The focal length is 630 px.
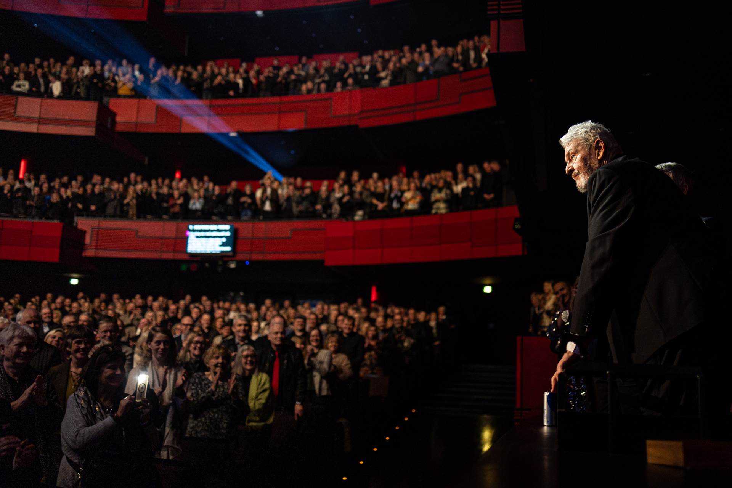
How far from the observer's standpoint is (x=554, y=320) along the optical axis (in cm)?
395

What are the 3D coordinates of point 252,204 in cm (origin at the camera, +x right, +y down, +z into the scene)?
(-310, -109, 1717)

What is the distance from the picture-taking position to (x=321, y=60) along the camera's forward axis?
70.0 ft

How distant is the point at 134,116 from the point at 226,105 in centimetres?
286

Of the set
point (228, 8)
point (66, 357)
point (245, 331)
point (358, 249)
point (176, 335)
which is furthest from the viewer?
point (228, 8)

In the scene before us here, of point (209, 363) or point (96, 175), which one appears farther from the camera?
point (96, 175)

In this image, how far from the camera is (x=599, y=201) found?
206 cm

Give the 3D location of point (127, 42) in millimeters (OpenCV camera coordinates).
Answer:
(-7619, -6460, 20125)

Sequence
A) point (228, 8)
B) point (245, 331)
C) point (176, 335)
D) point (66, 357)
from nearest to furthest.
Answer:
1. point (66, 357)
2. point (245, 331)
3. point (176, 335)
4. point (228, 8)

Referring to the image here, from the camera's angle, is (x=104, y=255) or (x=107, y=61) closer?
(x=104, y=255)

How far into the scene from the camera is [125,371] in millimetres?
4086

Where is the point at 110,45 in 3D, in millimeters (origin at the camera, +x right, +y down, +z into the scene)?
(-8250, -6402, 20328)

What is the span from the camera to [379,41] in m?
20.0

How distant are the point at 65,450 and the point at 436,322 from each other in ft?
28.5

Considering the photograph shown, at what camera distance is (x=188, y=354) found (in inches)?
219

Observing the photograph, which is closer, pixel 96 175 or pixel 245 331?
pixel 245 331

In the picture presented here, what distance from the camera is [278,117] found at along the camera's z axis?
18266mm

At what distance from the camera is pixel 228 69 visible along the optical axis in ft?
65.0

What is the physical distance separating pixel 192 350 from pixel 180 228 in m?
12.5

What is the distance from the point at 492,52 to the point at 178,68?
55.1 ft

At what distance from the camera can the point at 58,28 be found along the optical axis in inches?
764

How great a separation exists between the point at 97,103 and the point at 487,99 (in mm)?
11147

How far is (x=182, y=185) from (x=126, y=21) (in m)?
5.63
